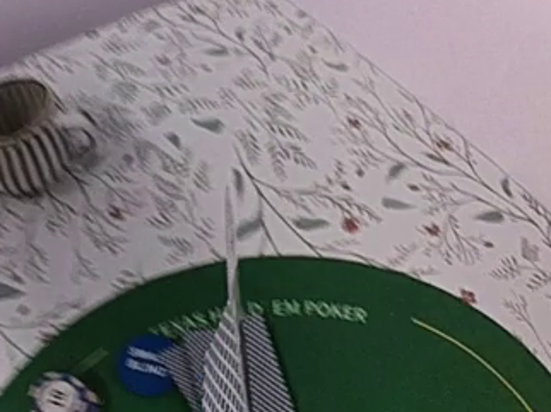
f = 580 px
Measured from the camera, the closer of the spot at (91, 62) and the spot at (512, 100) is the spot at (512, 100).
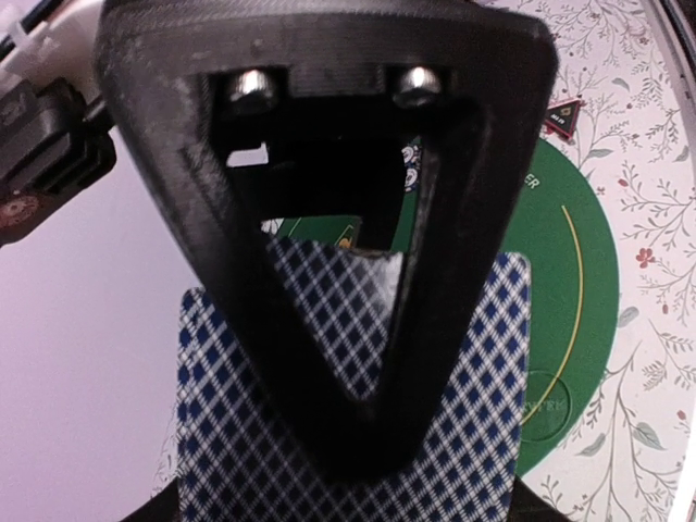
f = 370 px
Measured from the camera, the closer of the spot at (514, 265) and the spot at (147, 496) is the spot at (514, 265).
